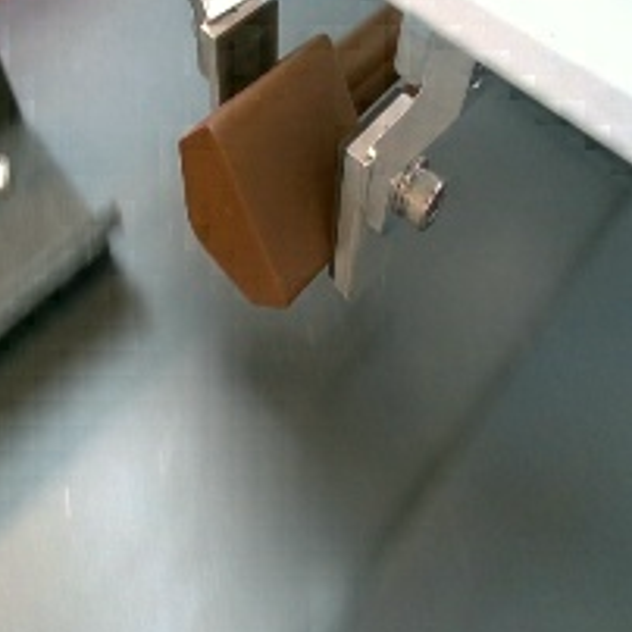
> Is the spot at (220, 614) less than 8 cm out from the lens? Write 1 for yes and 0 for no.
0
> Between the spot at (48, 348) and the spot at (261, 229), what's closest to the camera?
the spot at (261, 229)
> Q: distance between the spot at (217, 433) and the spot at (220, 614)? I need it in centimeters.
4.5 cm
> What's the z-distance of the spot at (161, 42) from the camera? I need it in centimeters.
26.2 cm
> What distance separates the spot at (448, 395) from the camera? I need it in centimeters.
19.0 cm
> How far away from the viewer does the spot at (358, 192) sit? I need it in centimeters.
11.0 cm
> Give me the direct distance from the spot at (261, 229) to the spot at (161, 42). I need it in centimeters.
18.8 cm
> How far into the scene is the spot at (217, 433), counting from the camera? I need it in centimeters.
17.6 cm
